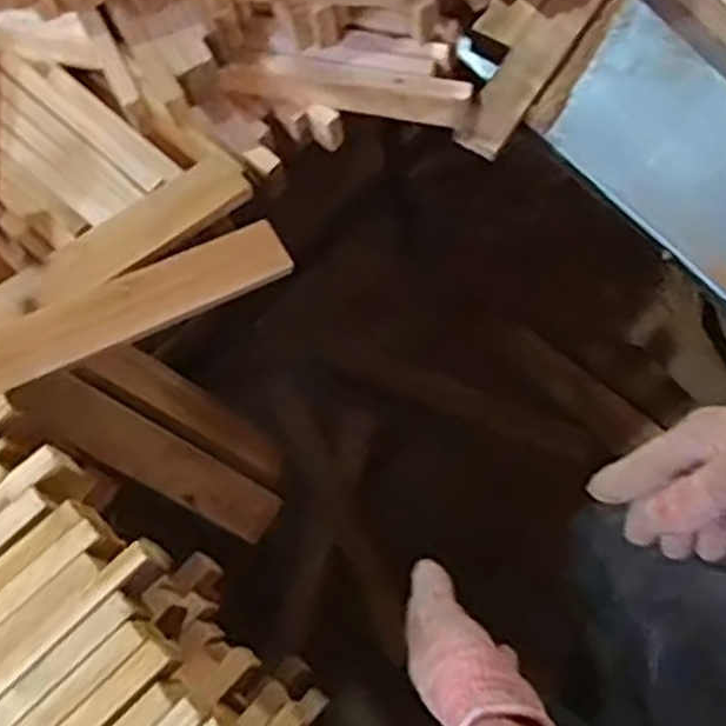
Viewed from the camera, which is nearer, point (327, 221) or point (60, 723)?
point (60, 723)

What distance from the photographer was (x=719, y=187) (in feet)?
2.764

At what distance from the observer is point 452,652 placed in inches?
23.55

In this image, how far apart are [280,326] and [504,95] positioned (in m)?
0.671

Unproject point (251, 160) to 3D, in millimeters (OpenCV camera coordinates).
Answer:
(-102, -186, 811)

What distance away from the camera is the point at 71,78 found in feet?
2.798

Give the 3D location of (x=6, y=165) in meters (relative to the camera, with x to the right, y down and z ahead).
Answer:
(-0.326, -0.183, 0.826)

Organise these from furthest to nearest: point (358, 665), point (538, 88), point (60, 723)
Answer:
point (358, 665) → point (538, 88) → point (60, 723)

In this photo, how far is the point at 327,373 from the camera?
146.1 cm

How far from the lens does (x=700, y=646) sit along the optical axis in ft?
2.049

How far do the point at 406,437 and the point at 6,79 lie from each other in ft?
2.728

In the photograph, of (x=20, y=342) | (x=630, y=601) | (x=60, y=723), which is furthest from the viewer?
(x=630, y=601)

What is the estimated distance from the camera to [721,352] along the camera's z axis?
124.8 cm

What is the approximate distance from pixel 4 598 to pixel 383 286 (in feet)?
3.017

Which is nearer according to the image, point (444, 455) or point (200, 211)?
point (200, 211)

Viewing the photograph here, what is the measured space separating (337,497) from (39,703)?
0.872m

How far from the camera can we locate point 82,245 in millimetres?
743

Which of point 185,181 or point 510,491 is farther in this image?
point 510,491

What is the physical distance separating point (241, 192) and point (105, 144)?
154mm

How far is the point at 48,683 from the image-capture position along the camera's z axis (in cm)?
59.2

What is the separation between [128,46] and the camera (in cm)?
75.9

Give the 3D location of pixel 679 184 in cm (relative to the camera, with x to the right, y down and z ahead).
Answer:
(31.2, -17.6, 84.7)

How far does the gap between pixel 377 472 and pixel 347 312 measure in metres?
0.262
